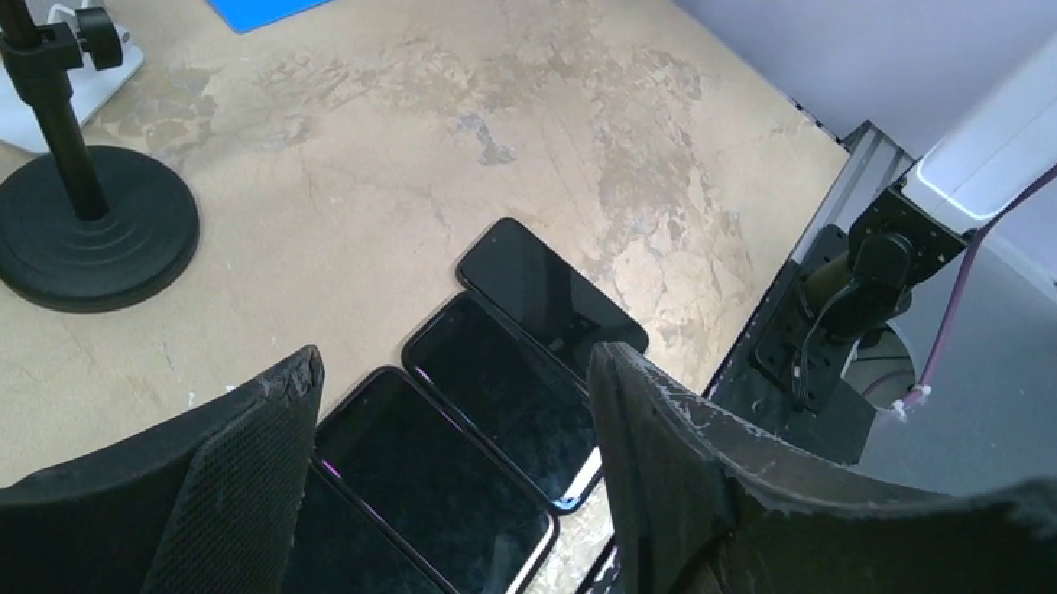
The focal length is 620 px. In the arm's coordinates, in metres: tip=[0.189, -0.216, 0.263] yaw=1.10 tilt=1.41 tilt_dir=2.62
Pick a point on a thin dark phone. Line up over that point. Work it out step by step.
Thin dark phone: pixel (344, 558)
Where the gripper would land: (354, 523)
Error right in the image ~ -0.003 m
Error up in the image ~ -0.018 m
Image right, in the arm's axes = (cos(yaw), sin(yaw)) = (cos(1.10), sin(1.10)) = (0.454, 0.891)
Image up, in the arm's axes = (-sin(yaw), cos(yaw)) = (-0.891, 0.454)
Move = error right * image right + error up * image up = -0.003 * (0.454, 0.891) + (-0.018) * (-0.891, 0.454) = (0.015, -0.011) m
New position = tip + move = (0.189, -0.216) + (0.015, -0.011) = (0.204, -0.227) m
Length of the move = sqrt(0.015**2 + (-0.011)**2) = 0.019 m
Lined up already (within 0.02 m)? 0.019 < 0.02, so yes
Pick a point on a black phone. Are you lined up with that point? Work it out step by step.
Black phone: pixel (511, 268)
Where the gripper would land: (354, 523)
Error right in the image ~ 0.092 m
Error up in the image ~ 0.178 m
Image right, in the arm's axes = (cos(yaw), sin(yaw)) = (cos(1.10), sin(1.10)) = (0.454, 0.891)
Image up, in the arm's axes = (-sin(yaw), cos(yaw)) = (-0.891, 0.454)
Move = error right * image right + error up * image up = 0.092 * (0.454, 0.891) + 0.178 * (-0.891, 0.454) = (-0.117, 0.163) m
New position = tip + move = (0.189, -0.216) + (-0.117, 0.163) = (0.072, -0.053) m
Length of the move = sqrt((-0.117)**2 + 0.163**2) = 0.201 m
Lined up (within 0.02 m)? 0.201 >= 0.02, so no
